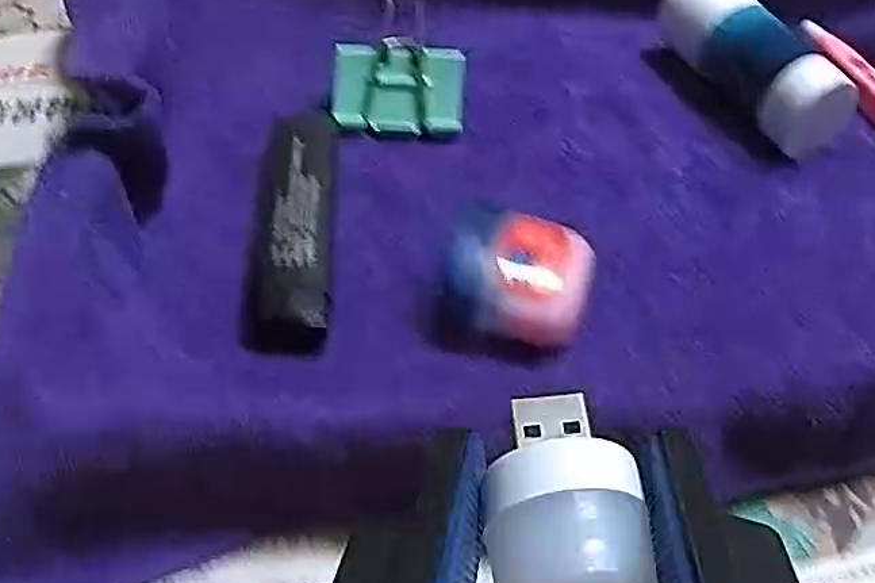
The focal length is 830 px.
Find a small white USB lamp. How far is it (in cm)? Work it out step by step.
Pixel: (567, 520)
Opposite edges: (485, 523), (646, 503)
Span in pixels = √((646 - 485)² + (523 - 503)²) = 162 px
True span ≈ 2.1 cm
Depth = focal length · true span / span in pixels = 830 · 2.1 / 162 = 10.8 cm
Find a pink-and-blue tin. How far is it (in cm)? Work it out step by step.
Pixel: (519, 271)
Opposite edges: (447, 261), (589, 297)
Span in pixels = √((589 - 447)² + (297 - 261)²) = 146 px
True span ≈ 3.7 cm
Depth = focal length · true span / span in pixels = 830 · 3.7 / 146 = 21.0 cm
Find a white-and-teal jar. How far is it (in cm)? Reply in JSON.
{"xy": [758, 58], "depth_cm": 27.9}
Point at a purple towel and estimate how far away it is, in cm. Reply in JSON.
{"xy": [710, 329], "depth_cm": 23.1}
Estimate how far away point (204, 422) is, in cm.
14.9
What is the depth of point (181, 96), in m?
0.250
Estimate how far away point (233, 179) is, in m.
0.237
